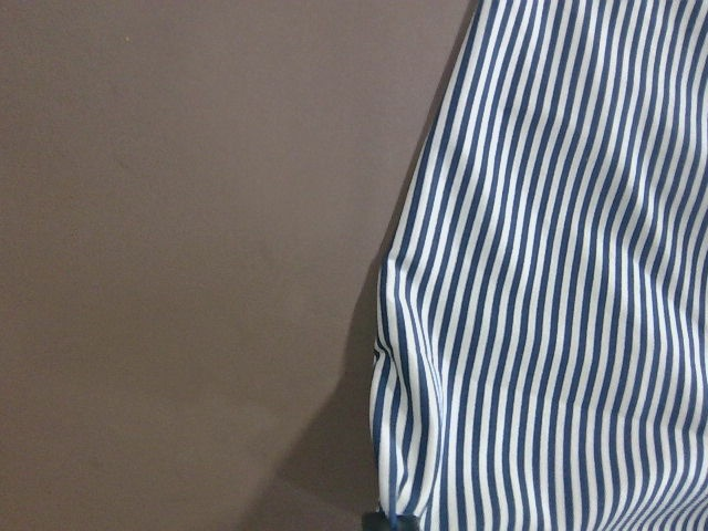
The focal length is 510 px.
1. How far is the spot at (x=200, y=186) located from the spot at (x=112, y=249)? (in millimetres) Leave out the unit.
40
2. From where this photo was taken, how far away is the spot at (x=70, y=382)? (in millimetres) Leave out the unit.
190
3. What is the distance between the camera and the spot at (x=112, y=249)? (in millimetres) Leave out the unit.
193
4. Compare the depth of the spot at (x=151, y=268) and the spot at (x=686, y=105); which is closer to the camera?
spot at (x=151, y=268)
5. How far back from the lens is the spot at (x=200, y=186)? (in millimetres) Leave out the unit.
198
